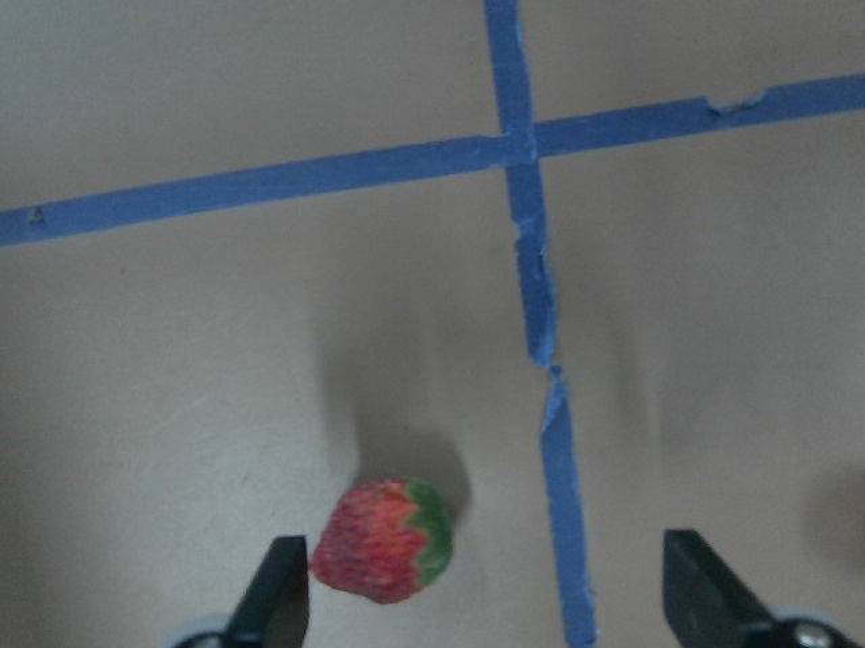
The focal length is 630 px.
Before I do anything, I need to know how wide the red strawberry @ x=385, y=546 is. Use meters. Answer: Best guess: 0.033 meters.
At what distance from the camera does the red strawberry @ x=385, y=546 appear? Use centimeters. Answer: About 15.9 centimeters.
